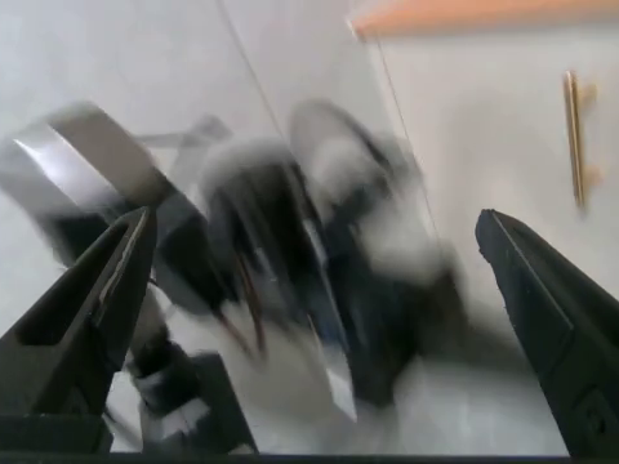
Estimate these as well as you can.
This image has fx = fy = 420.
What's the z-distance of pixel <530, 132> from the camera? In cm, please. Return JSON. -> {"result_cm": 50.4}
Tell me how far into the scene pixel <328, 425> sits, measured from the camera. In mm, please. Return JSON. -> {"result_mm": 1029}
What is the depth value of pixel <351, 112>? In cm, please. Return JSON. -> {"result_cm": 75.6}
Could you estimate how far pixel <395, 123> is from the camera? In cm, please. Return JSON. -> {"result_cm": 75.0}
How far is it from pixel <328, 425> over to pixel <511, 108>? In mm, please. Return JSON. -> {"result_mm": 831}
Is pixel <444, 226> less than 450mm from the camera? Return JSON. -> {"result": false}
